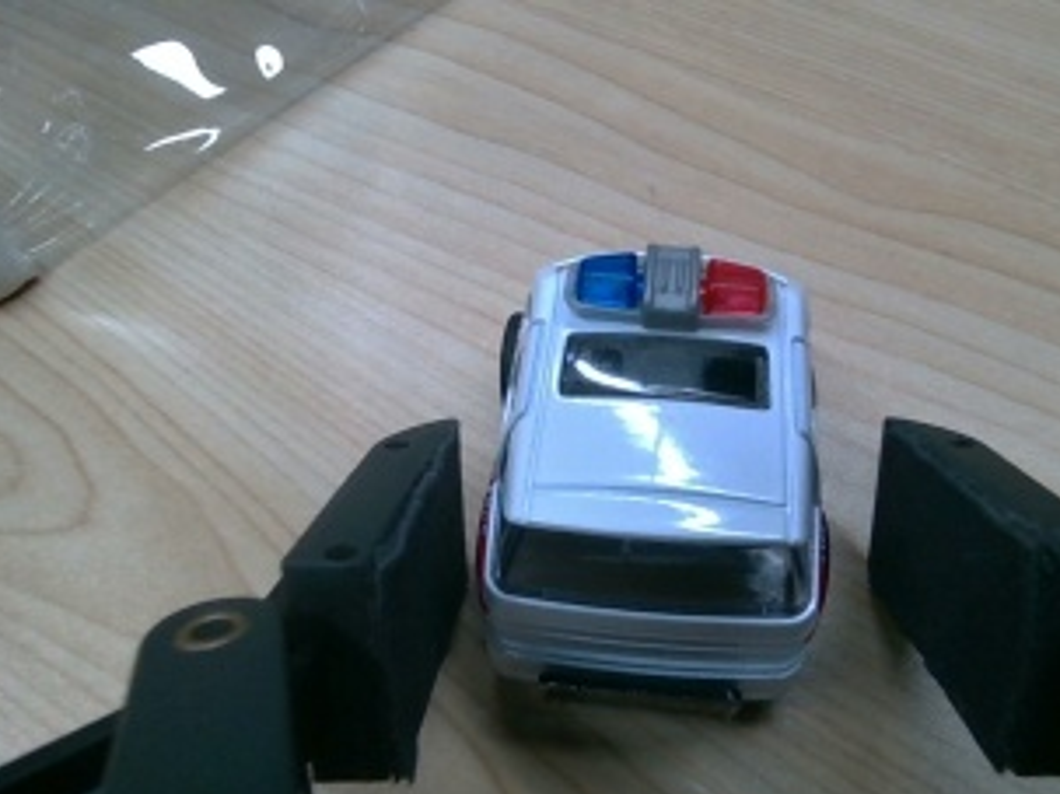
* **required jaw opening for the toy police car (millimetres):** 33
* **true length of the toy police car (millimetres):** 53
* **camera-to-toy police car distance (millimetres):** 75
